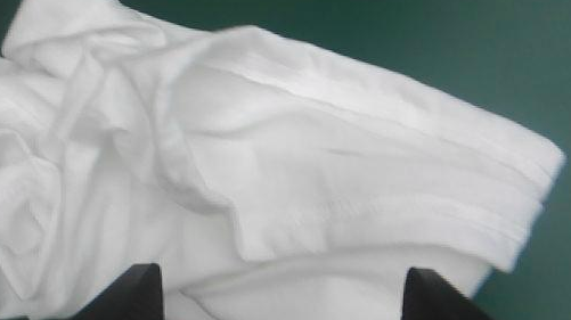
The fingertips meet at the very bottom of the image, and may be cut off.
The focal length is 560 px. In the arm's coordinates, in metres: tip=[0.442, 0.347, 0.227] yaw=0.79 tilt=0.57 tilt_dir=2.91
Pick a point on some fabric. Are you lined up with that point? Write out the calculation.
Fabric: at (285, 172)
Where the gripper would land: (361, 270)
Offset right in the picture ≈ -0.027 m
Offset up in the picture ≈ 0.038 m
Picture right, in the arm's axes = (cos(yaw), sin(yaw)) = (cos(0.79), sin(0.79)) = (0.704, 0.710)
Picture up, in the arm's axes = (-sin(yaw), cos(yaw)) = (-0.710, 0.704)
Move = offset right * picture right + offset up * picture up = -0.027 * (0.704, 0.710) + 0.038 * (-0.710, 0.704) = (-0.046, 0.008) m
Target = tip + move = (0.442, 0.347) + (-0.046, 0.008) = (0.396, 0.355) m
Distance to move = sqrt((-0.046)^2 + 0.008^2) = 0.047 m
Lined up (within 0.02 m)? 0.047 >= 0.02, so no
